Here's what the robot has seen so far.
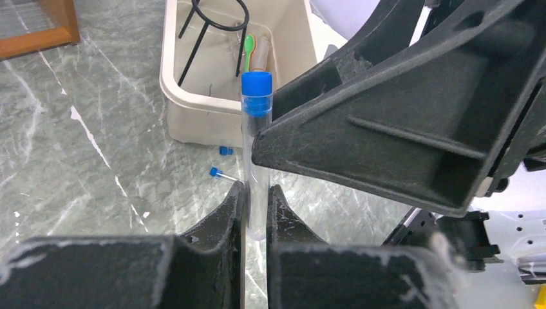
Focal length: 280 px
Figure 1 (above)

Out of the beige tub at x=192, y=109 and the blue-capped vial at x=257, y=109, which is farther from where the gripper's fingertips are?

the beige tub

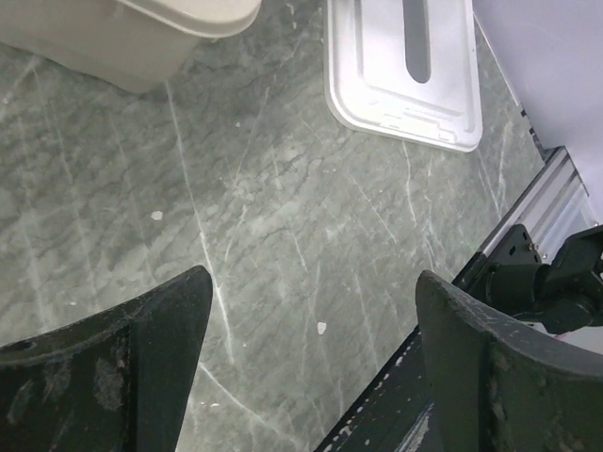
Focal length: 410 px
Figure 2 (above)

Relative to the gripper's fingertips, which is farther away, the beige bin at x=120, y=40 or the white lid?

the white lid

